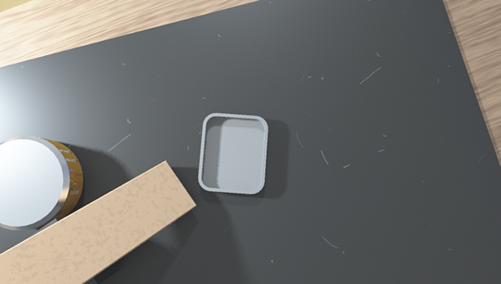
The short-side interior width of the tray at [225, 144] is 5.8 cm.
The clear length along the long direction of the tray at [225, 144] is 7.0 cm.
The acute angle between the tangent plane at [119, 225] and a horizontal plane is 30 degrees.
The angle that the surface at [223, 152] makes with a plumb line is 90 degrees.
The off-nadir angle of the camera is 6 degrees.
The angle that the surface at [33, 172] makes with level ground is 0 degrees.
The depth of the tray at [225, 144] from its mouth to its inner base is 0.8 cm.
